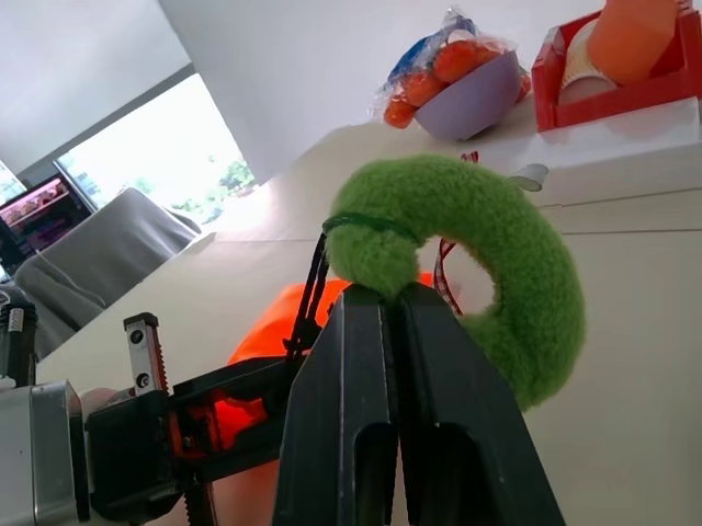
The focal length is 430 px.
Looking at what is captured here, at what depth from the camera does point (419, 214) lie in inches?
3.68

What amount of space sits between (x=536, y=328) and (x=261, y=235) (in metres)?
0.545

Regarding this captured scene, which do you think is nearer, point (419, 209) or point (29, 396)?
point (419, 209)

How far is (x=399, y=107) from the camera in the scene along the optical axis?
1.701ft

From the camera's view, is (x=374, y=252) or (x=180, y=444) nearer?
(x=374, y=252)

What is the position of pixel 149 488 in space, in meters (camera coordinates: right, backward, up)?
(-0.069, -0.150, -0.079)

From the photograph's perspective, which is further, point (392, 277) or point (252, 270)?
point (252, 270)

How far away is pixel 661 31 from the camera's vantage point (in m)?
0.349

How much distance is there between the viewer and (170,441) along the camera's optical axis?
15.9 centimetres

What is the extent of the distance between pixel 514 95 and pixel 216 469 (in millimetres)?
504

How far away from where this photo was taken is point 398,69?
1.657 feet

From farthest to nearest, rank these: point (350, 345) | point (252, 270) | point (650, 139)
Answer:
1. point (252, 270)
2. point (650, 139)
3. point (350, 345)

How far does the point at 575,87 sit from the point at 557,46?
9.2 centimetres

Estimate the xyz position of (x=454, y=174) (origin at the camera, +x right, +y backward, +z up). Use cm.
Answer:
(2.3, -9.3, 1.9)

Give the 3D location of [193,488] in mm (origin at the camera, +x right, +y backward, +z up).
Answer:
(-59, -164, -86)

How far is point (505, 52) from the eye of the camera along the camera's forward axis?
491 millimetres

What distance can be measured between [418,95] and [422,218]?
1.460 feet

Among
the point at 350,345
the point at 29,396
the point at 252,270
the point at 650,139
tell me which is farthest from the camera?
the point at 252,270

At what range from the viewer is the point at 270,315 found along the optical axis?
13.09 inches

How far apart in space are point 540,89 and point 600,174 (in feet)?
0.431

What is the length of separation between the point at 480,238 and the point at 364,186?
0.091 feet

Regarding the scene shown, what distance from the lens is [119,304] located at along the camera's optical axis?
0.652m

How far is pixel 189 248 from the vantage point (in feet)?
2.342
